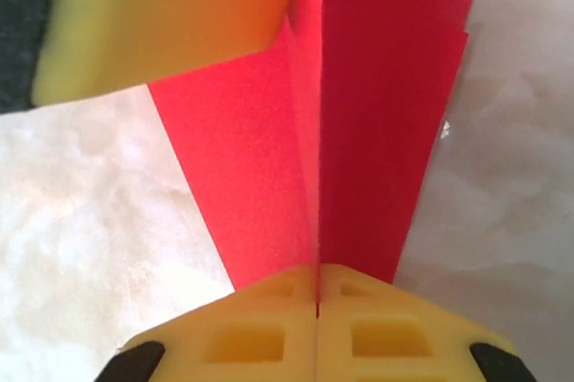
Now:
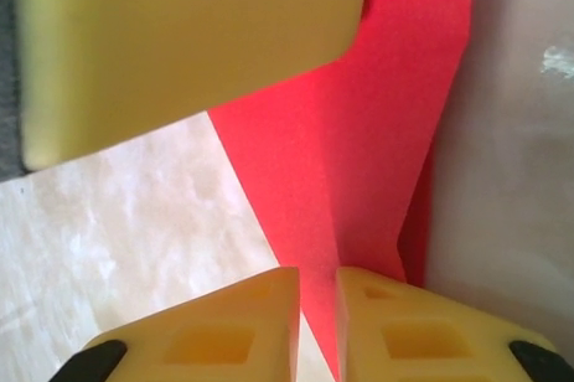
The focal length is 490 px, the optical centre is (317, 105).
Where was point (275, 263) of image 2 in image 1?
[187, 211]
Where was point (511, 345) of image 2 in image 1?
on the gripper
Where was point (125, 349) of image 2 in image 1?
on the gripper
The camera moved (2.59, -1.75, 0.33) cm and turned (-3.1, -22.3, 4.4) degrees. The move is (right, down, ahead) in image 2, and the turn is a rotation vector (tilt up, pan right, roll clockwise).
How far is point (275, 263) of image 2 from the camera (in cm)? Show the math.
Match in image 1: (187, 211)
Lens distortion: small
With the camera's turn undone = (187, 211) rotated by (3.1, 22.3, -4.4) degrees = (388, 183)
Shift in x = 388 - 275 = 113 px
Pixels from centre = 388 - 317 = 71 px
Depth = (focal length · move right - pixels from centre · move ahead) / shift = (490 · 2.59 - 71 · 0.33) / 113 = (1269.1 - 23.43) / 113 = 1245.67 / 113 = 11.0 cm
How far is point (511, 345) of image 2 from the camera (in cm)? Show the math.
Match in image 1: it moves with the camera, so can't triangulate
Depth ≈ 6.2 cm
